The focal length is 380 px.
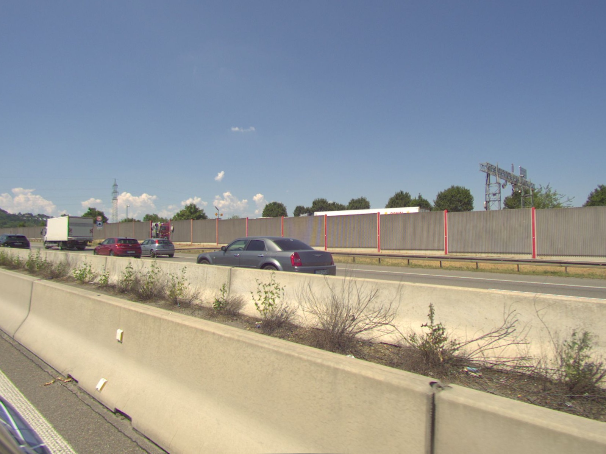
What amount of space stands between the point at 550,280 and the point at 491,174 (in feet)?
49.0

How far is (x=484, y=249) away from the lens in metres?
27.4

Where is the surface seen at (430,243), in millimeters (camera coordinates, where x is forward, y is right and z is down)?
(30189, 10206, 1247)

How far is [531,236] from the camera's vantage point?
25.5m

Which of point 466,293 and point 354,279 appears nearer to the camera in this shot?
point 354,279

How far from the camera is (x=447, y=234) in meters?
29.3

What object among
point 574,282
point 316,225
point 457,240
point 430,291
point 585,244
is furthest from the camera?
point 316,225

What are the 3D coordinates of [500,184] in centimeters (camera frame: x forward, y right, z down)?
(2809, 1478, -307)

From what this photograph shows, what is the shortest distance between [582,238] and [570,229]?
0.79 m

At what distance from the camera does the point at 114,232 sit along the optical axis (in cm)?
7000

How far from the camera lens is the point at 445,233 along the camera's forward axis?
29.4 metres

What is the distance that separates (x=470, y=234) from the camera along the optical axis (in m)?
28.1

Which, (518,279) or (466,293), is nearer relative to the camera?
(466,293)

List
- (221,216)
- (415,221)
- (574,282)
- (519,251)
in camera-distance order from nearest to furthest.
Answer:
1. (574,282)
2. (519,251)
3. (415,221)
4. (221,216)

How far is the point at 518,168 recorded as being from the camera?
32.7 metres

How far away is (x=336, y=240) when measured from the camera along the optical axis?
36337mm

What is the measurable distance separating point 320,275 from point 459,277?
9.77 m

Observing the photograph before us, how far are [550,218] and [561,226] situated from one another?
0.79m

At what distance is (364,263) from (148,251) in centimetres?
1824

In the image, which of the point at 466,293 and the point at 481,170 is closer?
the point at 466,293

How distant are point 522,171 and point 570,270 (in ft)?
51.2

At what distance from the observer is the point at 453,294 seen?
10.3 m

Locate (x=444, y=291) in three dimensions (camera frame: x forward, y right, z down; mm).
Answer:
(10889, 4086, 1805)
